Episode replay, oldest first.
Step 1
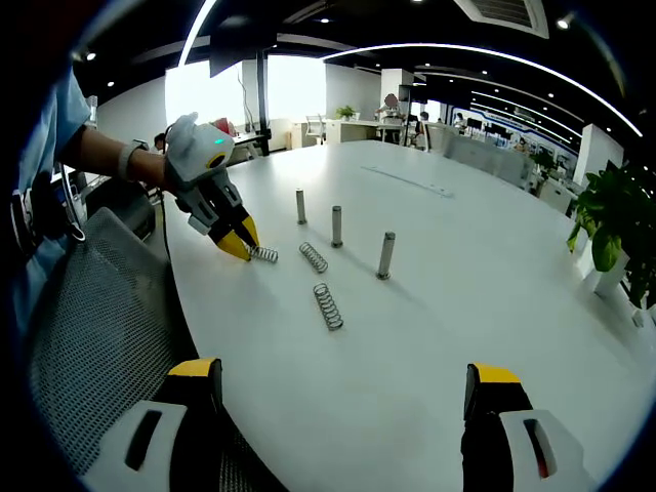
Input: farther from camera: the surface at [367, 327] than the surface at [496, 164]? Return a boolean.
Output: False
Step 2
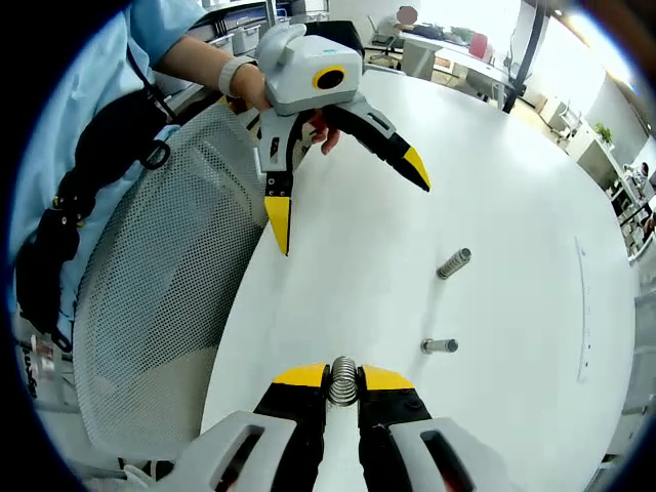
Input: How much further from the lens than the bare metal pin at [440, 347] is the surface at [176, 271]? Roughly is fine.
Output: 0.03 m
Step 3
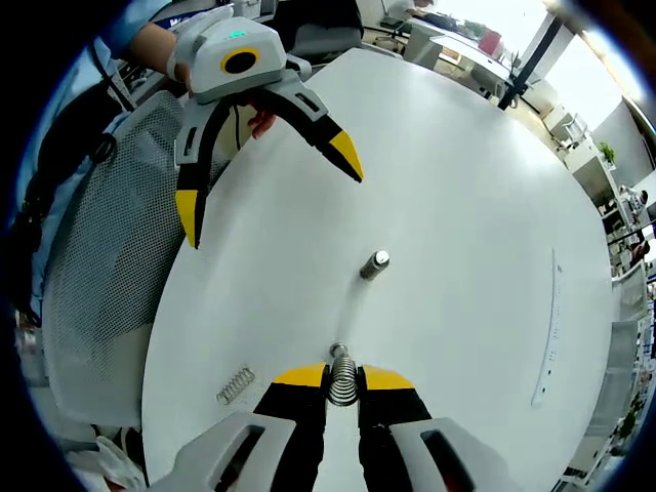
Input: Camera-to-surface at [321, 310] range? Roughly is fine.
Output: 0.21 m
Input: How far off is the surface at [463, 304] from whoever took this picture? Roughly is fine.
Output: 0.23 m
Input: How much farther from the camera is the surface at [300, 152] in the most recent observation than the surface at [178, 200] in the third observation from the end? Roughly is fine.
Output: 0.06 m
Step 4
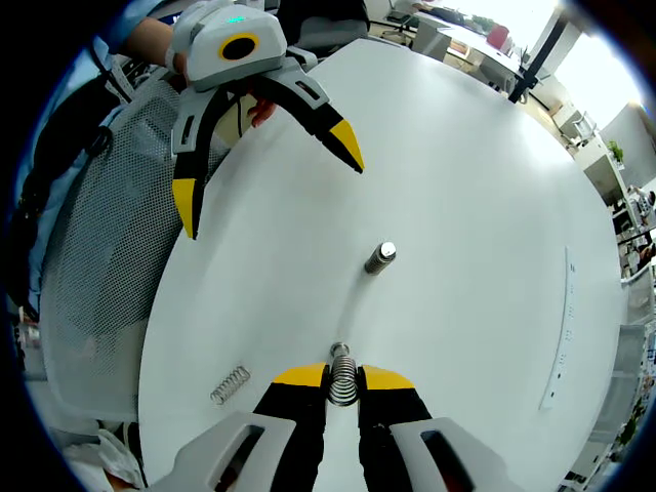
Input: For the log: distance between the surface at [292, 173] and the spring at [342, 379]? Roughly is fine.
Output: 0.21 m
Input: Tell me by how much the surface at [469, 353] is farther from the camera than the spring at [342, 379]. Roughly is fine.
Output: 0.10 m
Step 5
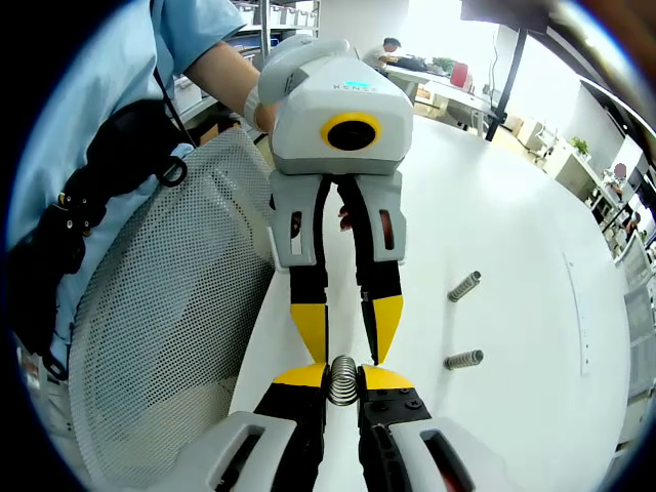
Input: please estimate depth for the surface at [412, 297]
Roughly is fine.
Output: 0.25 m
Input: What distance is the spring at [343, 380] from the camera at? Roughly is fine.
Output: 0.10 m
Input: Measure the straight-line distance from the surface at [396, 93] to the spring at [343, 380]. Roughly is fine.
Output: 0.14 m
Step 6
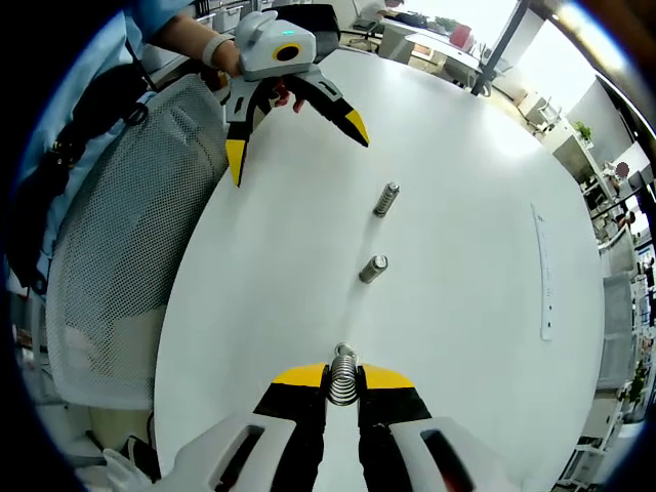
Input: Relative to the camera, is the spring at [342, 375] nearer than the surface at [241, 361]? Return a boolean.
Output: True
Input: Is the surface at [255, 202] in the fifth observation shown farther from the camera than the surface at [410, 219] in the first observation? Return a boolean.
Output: False
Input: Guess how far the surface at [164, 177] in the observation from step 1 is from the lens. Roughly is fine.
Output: 0.19 m
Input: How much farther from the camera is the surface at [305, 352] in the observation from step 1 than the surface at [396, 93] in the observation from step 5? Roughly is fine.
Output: 0.10 m
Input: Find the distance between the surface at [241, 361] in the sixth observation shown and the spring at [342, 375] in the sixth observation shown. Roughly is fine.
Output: 0.15 m
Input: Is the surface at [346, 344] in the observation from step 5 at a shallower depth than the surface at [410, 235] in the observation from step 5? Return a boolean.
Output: True
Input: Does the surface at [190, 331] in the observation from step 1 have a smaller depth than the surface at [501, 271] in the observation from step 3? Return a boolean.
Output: True
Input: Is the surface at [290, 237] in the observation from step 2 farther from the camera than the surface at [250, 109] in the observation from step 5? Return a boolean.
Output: True
